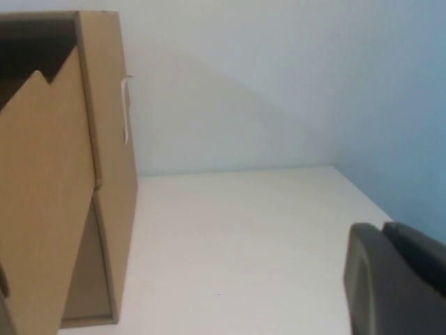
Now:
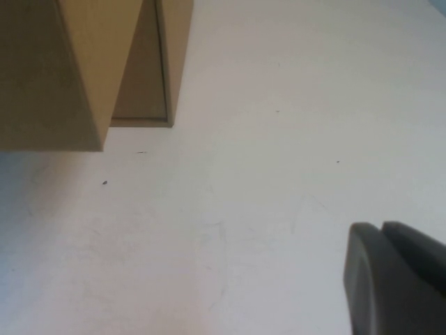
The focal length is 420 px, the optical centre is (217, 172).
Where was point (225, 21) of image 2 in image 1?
[166, 206]
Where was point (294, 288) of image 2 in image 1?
out of view
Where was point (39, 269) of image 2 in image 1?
out of view
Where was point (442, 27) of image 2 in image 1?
[352, 197]
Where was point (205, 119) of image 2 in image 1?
[148, 311]
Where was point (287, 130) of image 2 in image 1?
[226, 315]
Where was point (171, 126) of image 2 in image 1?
[116, 323]
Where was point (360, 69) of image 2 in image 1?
[287, 244]
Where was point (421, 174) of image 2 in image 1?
out of view
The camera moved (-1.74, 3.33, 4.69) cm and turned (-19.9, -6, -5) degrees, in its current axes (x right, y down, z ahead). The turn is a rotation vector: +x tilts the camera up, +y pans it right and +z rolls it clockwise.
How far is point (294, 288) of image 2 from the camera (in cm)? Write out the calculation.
Match in image 1: out of view, so can't triangulate
Depth ≈ 26.5 cm
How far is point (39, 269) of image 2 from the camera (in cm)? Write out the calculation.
Match in image 1: out of view, so can't triangulate
Depth ≈ 27.9 cm
